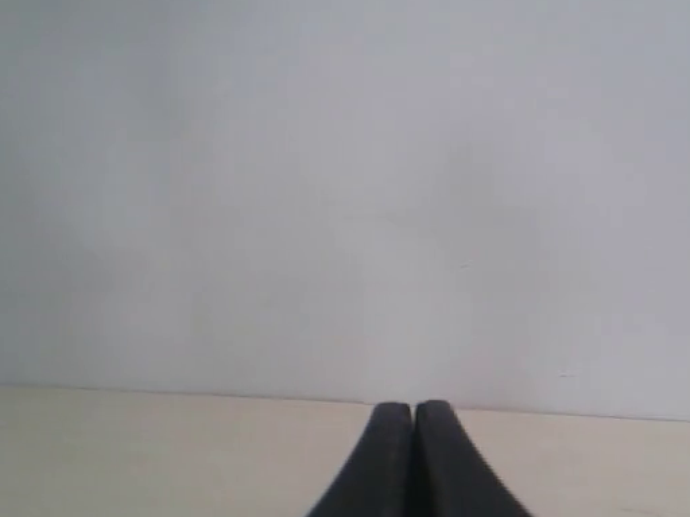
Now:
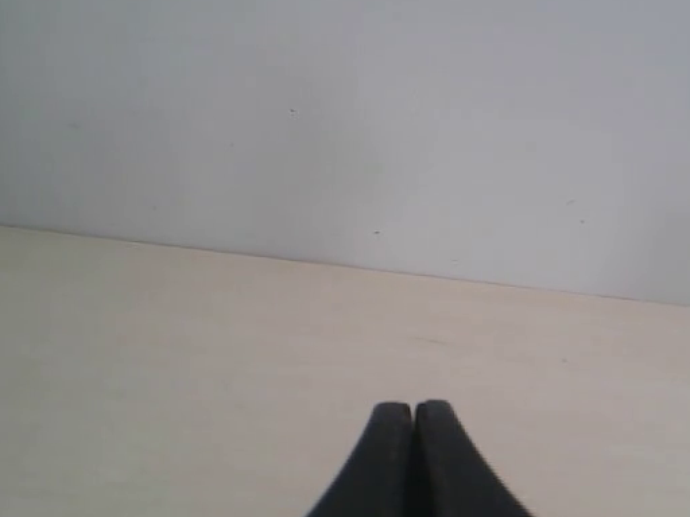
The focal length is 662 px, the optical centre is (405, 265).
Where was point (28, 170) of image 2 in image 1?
[240, 344]
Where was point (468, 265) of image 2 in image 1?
[674, 403]
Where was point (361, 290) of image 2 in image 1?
[560, 443]
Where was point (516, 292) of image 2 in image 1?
out of view
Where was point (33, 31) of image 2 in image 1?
[235, 229]
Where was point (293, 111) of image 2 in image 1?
[467, 268]
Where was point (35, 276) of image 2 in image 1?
[254, 452]
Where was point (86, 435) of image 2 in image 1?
out of view
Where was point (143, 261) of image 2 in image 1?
[344, 424]
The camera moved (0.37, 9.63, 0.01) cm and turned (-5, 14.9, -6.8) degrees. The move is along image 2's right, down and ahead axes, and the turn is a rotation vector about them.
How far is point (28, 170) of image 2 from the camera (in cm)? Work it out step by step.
Match in image 1: (240, 344)
Lens distortion: small
With the camera's turn undone = (240, 344) rotated by (5, -14.9, 6.8) degrees = (36, 258)
Parallax in y = 258 - 170 = 88 px
Pixels from centre = 258 - 265 = -7 px
Depth = (focal length * move down - pixels from centre * move ahead) / parallax = (662 * 9.63 - (-7) * 0.01) / 88 = (6375.06 - (-0.07)) / 88 = 6375.13 / 88 = 72.4 cm
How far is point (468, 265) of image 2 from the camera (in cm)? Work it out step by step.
Match in image 1: (674, 403)
Lens distortion: small
With the camera's turn undone = (674, 403) rotated by (5, -14.9, 6.8) degrees = (473, 355)
Parallax in y = 355 - 265 = 90 px
Pixels from centre = 355 - 265 = 90 px
Depth = (focal length * move down - pixels from centre * move ahead) / parallax = (662 * 9.63 - 90 * 0.01) / 90 = (6375.06 - 0.9) / 90 = 6374.16 / 90 = 70.8 cm
